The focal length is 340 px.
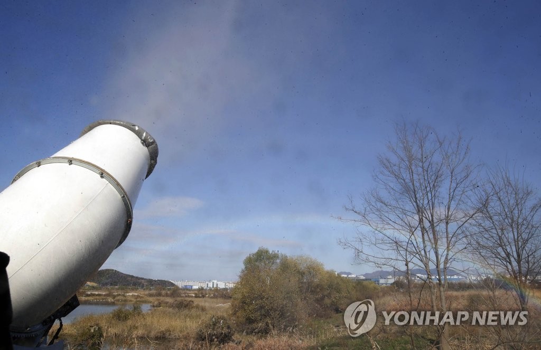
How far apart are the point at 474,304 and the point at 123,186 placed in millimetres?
7735

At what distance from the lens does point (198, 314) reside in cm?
3350

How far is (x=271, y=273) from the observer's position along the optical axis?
2545 centimetres

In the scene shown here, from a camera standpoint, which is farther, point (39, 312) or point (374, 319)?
point (374, 319)

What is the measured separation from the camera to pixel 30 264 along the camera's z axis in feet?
12.1

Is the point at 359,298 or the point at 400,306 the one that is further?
the point at 359,298

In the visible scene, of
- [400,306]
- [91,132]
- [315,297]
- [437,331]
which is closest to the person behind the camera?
[91,132]

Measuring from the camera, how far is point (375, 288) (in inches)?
1284

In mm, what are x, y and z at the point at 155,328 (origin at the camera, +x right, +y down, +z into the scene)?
(-8463, 11271, 24766)

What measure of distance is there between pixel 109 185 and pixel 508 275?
23.6 feet

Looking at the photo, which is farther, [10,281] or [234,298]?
[234,298]

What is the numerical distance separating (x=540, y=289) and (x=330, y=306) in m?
31.2

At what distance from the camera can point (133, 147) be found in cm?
563

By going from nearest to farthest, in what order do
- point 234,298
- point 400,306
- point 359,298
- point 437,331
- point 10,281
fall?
point 10,281 → point 437,331 → point 400,306 → point 359,298 → point 234,298

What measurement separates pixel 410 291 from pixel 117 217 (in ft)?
18.7

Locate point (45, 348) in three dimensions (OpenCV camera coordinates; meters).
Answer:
(-2.53, 1.95, 3.79)

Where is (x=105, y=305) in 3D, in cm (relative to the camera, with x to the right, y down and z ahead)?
(-2249, 1783, 4616)

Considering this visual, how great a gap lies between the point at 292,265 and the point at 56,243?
31.1 metres

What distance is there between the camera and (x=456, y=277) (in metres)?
7.22

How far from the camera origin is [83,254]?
4125 mm

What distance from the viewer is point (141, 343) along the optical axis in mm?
20047

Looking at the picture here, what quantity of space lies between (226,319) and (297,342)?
209 inches

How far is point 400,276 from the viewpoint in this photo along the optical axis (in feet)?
25.4
